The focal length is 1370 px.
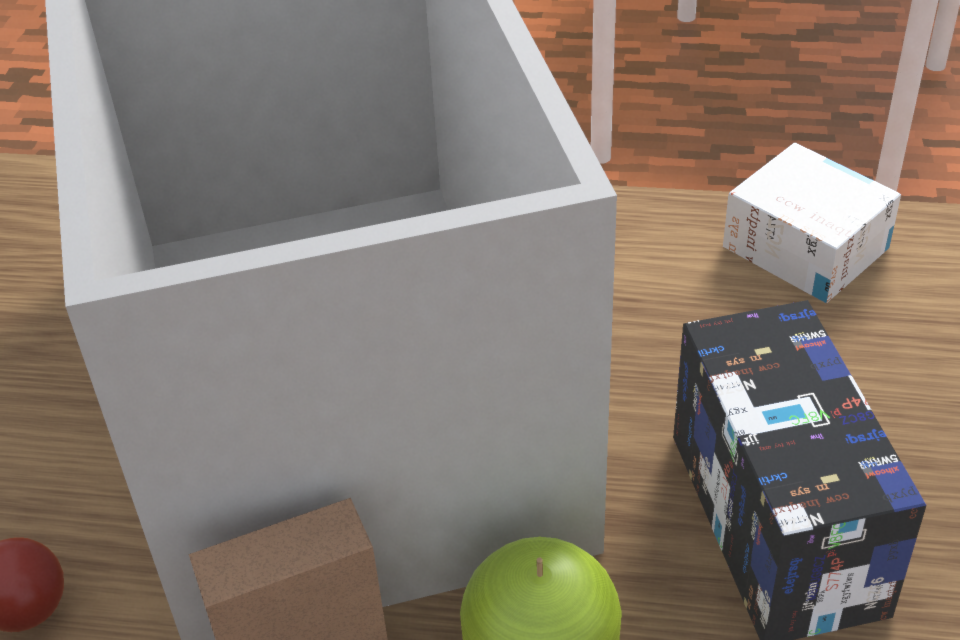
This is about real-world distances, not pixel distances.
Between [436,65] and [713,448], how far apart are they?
0.913 feet

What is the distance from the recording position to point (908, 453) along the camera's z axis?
0.69 m

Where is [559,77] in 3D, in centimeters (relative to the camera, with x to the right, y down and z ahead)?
(11.7, -35.8, 203.1)

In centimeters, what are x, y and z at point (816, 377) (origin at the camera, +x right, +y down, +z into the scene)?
(15.2, 2.6, 62.1)

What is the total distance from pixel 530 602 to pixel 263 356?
0.15 meters

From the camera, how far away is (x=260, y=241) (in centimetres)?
82.8

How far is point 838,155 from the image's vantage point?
1.87m

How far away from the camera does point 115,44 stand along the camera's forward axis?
0.73 metres

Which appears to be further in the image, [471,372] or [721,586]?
[721,586]

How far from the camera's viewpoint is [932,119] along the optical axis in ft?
6.30

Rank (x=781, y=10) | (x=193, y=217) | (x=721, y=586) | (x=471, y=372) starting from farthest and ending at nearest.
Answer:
(x=781, y=10) → (x=193, y=217) → (x=721, y=586) → (x=471, y=372)

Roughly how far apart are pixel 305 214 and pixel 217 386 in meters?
0.34

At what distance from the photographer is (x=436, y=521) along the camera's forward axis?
0.61 metres

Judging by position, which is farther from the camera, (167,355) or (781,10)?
(781,10)

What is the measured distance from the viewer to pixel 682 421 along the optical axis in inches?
26.89

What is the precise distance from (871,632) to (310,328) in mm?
298

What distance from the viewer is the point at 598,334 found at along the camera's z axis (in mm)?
553

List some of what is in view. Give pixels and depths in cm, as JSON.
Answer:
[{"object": "box", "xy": [793, 472], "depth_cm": 58.2}]
